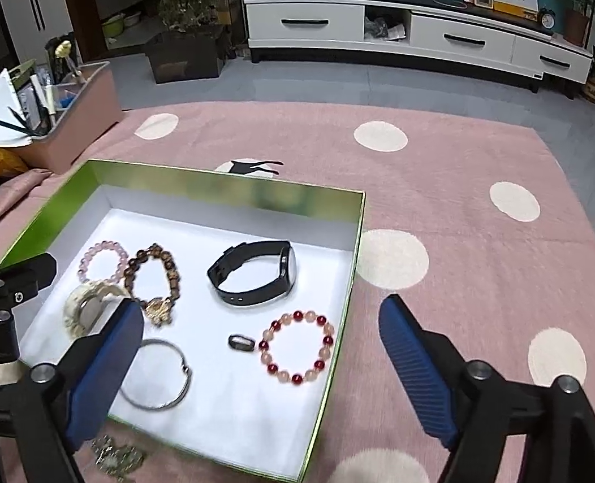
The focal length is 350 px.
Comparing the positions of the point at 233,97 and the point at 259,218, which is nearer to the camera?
the point at 259,218

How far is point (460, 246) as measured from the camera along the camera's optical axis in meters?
0.320

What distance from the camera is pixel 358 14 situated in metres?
1.427

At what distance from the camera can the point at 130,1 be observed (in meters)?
2.509

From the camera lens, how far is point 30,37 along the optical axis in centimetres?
184.5

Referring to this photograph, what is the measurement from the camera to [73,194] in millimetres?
294

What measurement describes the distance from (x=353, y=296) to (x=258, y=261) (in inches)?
3.56

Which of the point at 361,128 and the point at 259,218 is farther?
the point at 361,128

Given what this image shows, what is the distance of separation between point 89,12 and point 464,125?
9.220 feet

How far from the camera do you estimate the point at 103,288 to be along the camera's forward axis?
26.0 centimetres

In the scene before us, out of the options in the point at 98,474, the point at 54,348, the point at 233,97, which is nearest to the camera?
the point at 98,474

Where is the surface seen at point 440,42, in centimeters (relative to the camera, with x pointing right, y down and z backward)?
(76.5, -99.1, -146.3)

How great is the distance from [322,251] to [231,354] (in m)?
0.123

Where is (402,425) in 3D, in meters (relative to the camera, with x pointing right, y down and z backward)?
(0.077, 0.132, -0.216)

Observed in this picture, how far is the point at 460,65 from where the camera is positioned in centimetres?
156.4

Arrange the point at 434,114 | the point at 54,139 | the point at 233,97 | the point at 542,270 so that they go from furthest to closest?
the point at 233,97, the point at 434,114, the point at 54,139, the point at 542,270

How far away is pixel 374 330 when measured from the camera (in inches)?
10.57

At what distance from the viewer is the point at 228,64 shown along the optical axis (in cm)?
172.0

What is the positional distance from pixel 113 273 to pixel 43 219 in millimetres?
87

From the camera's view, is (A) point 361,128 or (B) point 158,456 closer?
(B) point 158,456

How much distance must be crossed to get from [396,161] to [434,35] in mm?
1512

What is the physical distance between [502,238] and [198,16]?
1.926 meters

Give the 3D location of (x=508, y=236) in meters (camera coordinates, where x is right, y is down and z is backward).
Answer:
(0.226, 0.001, -0.324)
